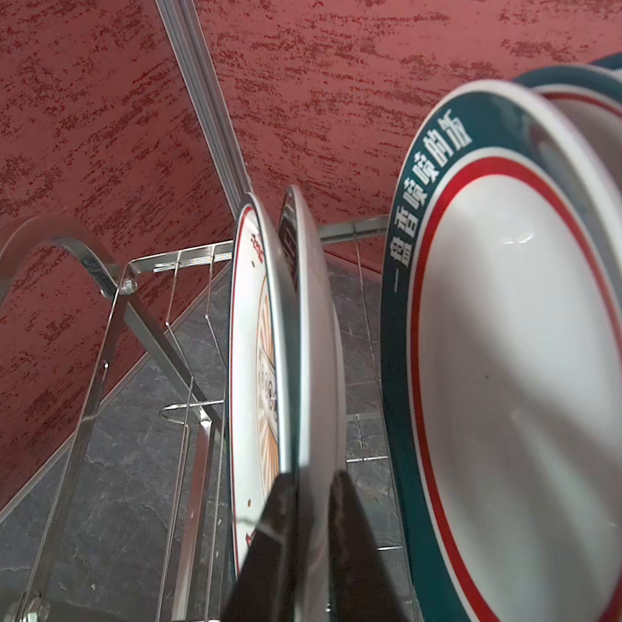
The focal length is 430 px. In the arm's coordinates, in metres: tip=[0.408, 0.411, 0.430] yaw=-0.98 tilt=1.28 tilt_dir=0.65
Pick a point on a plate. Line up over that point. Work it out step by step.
Plate: at (320, 393)
Going straight down, the gripper lands at: (301, 503)
Error right in the picture ≈ 0.007 m
Error up in the picture ≈ 0.016 m
Picture right, in the arm's axes = (cos(yaw), sin(yaw)) = (cos(-0.98), sin(-0.98)) = (0.557, -0.830)
Picture up, in the arm's axes = (-sin(yaw), cos(yaw)) = (0.830, 0.557)
Move = error right · picture right + error up · picture up = 0.007 · (0.557, -0.830) + 0.016 · (0.830, 0.557) = (0.017, 0.003) m
Target = tip + move = (0.408, 0.411) + (0.017, 0.003) = (0.425, 0.414) m
Distance to move = √(0.017² + 0.003²) = 0.017 m
Lined up before the move (within 0.02 m)? 0.017 < 0.02, so yes
